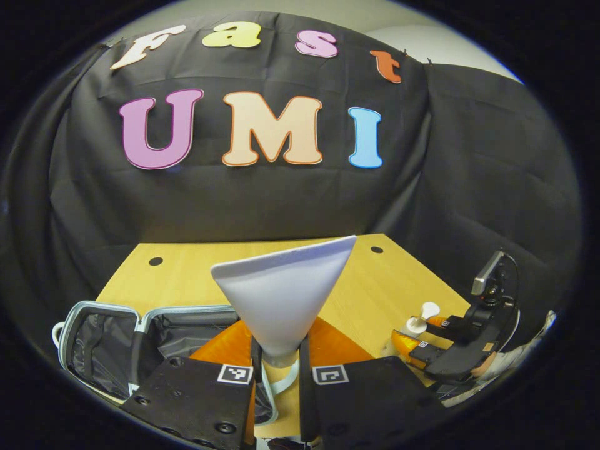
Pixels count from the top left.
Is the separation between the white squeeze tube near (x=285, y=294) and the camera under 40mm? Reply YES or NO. NO
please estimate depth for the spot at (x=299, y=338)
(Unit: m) 0.089
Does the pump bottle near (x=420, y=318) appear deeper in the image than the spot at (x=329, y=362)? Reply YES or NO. YES
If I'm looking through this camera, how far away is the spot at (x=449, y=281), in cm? 75.7
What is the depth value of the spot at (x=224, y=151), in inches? 22.6
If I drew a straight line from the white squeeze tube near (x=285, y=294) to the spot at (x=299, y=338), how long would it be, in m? 0.037
